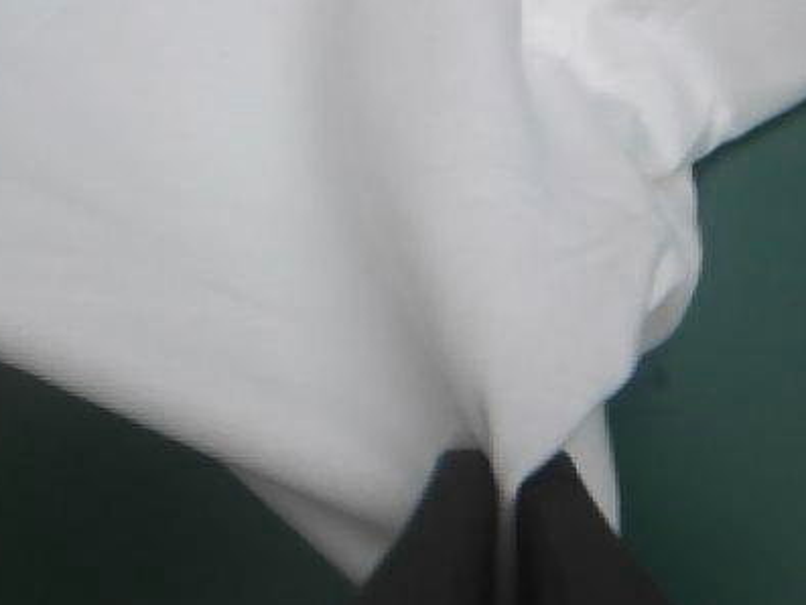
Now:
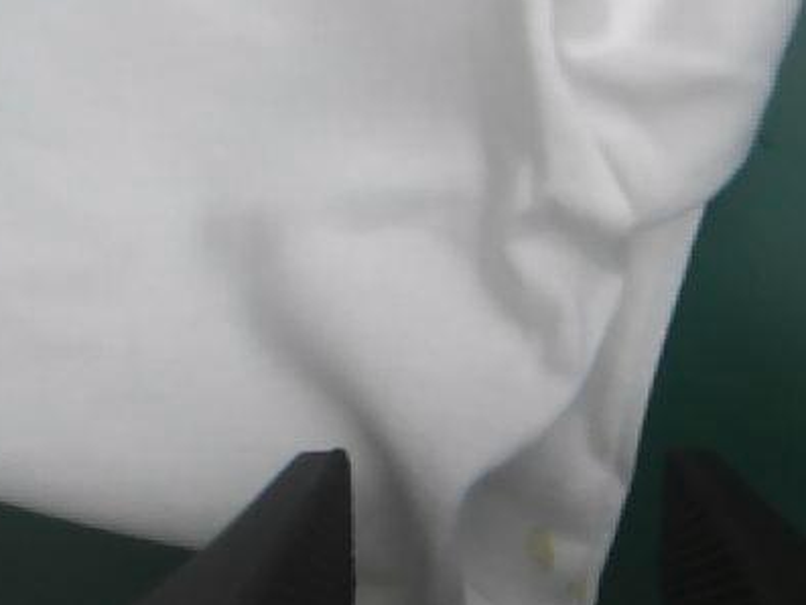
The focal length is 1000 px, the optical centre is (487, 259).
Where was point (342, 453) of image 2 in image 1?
on the gripper
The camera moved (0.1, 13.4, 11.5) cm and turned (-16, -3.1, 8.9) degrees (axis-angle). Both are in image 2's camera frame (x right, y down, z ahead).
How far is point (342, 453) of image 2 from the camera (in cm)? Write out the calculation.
Match in image 1: it moves with the camera, so can't triangulate
Estimated depth ≈ 11.8 cm
